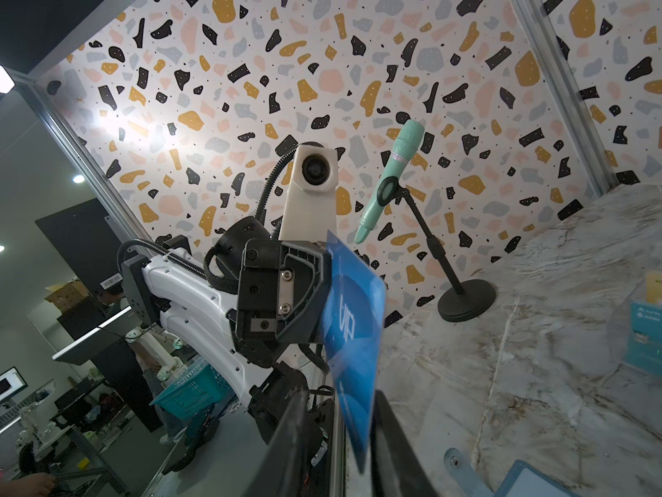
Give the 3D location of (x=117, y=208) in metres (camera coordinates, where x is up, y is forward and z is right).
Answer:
(0.097, 0.732, -0.550)

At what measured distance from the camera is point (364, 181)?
0.69 metres

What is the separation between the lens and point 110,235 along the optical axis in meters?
0.83

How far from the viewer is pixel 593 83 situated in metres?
0.54

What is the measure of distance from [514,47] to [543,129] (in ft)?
0.60

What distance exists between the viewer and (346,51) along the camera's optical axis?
0.65m

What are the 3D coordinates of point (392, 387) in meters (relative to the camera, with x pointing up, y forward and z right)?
(-0.229, 0.490, 0.109)

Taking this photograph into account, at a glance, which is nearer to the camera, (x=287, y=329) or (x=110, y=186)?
(x=287, y=329)

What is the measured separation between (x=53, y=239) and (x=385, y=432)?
1017mm

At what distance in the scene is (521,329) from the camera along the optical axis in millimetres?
424

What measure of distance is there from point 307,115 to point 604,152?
2.221ft

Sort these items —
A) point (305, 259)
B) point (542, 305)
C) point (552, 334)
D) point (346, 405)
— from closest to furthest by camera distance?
1. point (346, 405)
2. point (305, 259)
3. point (552, 334)
4. point (542, 305)

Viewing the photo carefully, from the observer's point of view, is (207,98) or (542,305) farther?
(207,98)

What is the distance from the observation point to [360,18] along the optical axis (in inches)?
24.82

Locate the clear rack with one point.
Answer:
[620,328]

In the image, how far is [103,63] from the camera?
0.69 meters

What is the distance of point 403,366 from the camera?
515 millimetres

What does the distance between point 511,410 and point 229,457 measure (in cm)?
56.1
